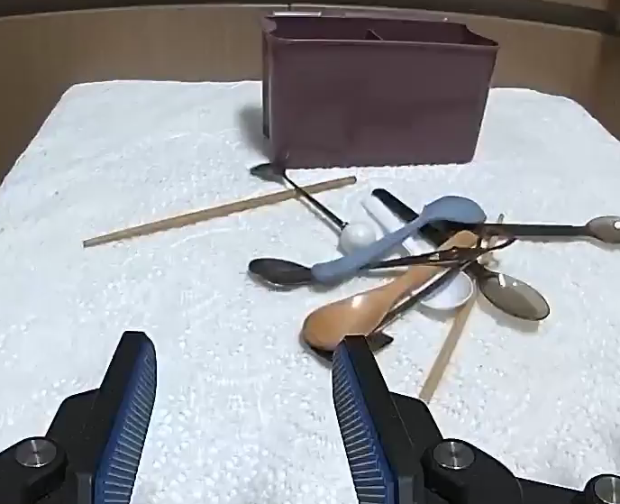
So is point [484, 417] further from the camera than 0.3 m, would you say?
No.
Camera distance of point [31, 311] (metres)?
0.281
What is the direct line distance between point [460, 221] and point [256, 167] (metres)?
0.163
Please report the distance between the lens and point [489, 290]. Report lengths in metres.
0.317
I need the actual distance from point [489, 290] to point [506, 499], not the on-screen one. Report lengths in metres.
0.257
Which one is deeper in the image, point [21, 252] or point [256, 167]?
point [256, 167]
